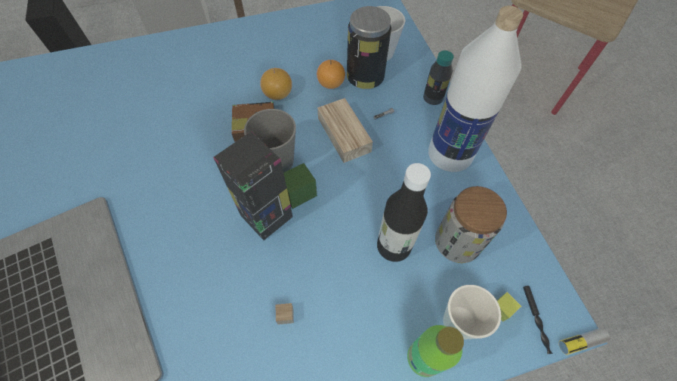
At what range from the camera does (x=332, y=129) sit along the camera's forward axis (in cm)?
76.7

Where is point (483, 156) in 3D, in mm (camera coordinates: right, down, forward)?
(283, -66, 777)

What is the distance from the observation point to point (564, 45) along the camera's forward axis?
219.6 centimetres

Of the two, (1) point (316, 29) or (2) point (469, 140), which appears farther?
(1) point (316, 29)

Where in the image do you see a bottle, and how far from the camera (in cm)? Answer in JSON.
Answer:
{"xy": [439, 78], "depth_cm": 78.0}

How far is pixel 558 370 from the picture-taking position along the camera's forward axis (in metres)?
1.38

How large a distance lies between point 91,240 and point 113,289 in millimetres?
105

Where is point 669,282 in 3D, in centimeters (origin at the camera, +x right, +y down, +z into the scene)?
(127.9, 35.4, 153.3)

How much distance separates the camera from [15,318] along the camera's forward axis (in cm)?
60.8

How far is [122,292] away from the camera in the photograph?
629 mm

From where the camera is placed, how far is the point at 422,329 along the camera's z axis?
24.22 inches

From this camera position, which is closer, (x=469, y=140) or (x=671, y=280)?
(x=469, y=140)

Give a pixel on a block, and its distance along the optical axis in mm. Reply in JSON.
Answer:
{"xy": [344, 130], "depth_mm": 766}

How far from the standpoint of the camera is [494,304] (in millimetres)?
563

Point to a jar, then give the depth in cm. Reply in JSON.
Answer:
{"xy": [470, 224], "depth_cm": 56.0}

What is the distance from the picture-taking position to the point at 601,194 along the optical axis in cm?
172.6

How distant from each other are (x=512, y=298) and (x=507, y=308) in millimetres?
18

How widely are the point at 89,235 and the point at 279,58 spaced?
531 mm

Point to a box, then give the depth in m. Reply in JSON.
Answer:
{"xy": [255, 184], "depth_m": 0.547}

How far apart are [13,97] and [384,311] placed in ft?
2.91

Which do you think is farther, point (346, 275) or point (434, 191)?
point (434, 191)
